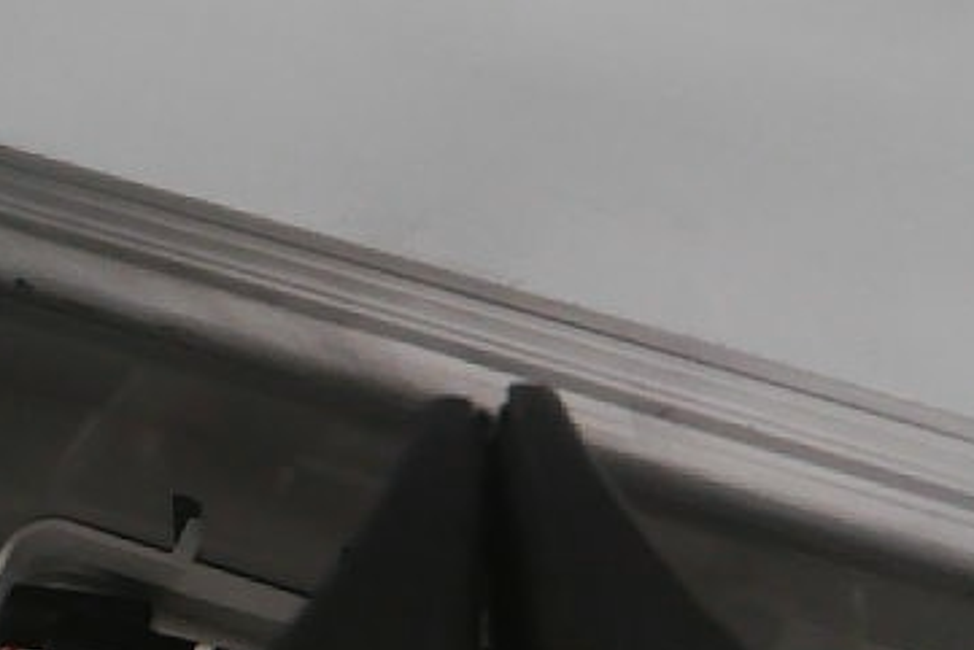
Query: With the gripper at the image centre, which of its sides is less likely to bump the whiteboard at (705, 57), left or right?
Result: Left.
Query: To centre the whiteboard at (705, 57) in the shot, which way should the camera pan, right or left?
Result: Right.
